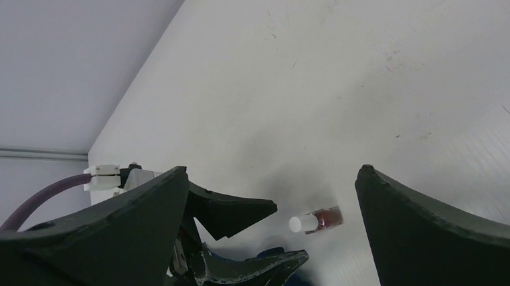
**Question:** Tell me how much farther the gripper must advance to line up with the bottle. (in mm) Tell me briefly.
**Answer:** About 43 millimeters, forward only.

